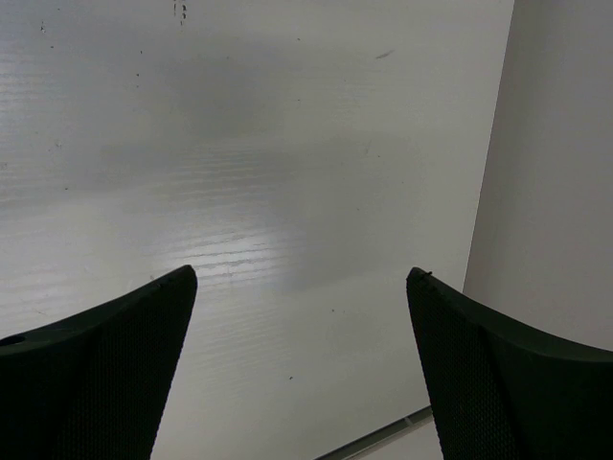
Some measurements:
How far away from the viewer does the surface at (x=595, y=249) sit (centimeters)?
27.0 centimeters
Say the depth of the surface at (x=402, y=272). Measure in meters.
0.298 meters
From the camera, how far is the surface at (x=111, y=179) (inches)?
7.1 inches
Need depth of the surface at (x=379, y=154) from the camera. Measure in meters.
0.251 meters
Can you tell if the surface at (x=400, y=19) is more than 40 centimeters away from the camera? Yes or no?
no
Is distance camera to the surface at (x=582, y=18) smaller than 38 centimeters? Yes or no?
yes
